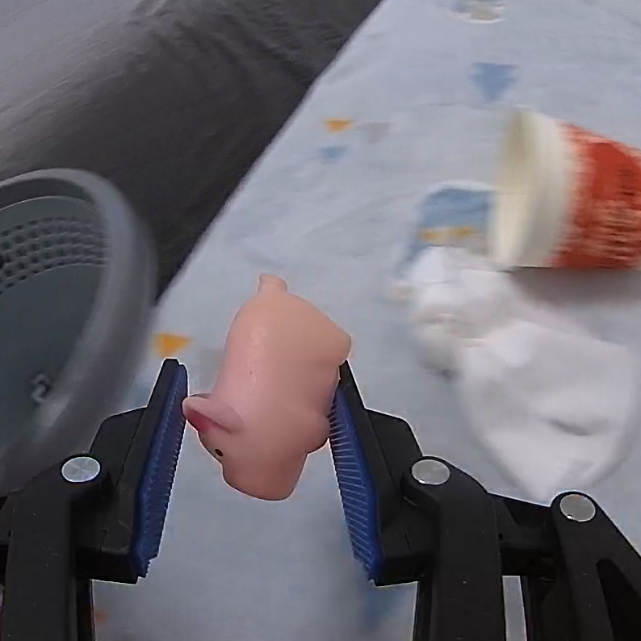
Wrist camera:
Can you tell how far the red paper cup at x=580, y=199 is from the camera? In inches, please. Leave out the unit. 6.3
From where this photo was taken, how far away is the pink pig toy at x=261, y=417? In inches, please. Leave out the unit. 4.0
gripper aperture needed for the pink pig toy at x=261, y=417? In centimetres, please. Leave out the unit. 2.8
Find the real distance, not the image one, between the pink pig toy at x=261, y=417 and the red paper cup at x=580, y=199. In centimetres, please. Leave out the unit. 14.9
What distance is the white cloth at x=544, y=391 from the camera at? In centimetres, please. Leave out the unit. 15.5
